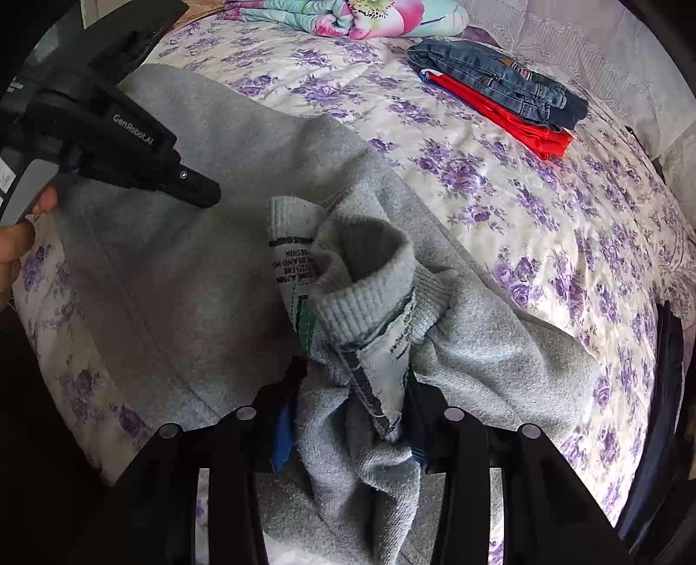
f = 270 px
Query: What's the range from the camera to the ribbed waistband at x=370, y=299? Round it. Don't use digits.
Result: seven centimetres
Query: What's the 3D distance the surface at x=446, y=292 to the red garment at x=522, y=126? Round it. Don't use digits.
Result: thirty-two centimetres
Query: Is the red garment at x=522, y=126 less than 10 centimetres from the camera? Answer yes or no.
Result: no
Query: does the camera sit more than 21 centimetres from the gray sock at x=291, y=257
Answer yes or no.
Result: no
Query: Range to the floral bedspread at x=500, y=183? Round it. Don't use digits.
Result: twenty-one centimetres
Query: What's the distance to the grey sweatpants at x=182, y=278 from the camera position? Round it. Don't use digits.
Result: thirteen centimetres
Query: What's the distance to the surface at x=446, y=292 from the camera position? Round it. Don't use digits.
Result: eleven centimetres
